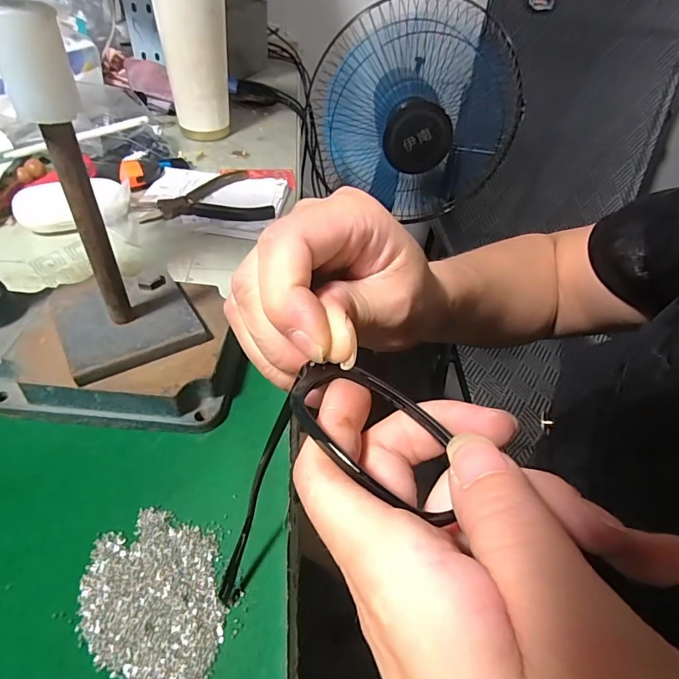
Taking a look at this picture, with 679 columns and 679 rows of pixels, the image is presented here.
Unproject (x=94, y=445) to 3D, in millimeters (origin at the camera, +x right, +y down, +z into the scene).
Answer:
(-150, 65, 265)

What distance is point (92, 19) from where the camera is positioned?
2.043 ft

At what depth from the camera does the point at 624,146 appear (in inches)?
38.96

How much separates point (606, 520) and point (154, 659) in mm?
200

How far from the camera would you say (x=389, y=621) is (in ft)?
0.288

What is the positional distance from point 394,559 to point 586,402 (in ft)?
0.571

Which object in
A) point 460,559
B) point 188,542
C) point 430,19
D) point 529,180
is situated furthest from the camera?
point 529,180

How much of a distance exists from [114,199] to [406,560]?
0.438 m

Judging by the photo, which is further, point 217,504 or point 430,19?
point 430,19

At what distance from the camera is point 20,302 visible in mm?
303

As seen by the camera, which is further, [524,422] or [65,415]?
[524,422]

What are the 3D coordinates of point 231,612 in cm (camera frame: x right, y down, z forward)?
(-5.3, 13.3, 21.2)

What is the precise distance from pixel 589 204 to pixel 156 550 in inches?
45.56

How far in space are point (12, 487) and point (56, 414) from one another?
0.046 meters

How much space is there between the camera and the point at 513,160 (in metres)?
1.006

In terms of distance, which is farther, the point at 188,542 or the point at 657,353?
the point at 188,542

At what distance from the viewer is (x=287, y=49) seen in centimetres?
84.1

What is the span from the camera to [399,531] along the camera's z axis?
97 millimetres

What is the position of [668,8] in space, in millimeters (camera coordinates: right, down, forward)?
(665, -668, 877)

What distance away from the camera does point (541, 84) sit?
92.8cm

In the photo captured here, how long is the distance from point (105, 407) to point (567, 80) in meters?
1.091

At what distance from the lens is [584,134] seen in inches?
38.68

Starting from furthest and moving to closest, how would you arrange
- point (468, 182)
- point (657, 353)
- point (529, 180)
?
point (529, 180)
point (468, 182)
point (657, 353)
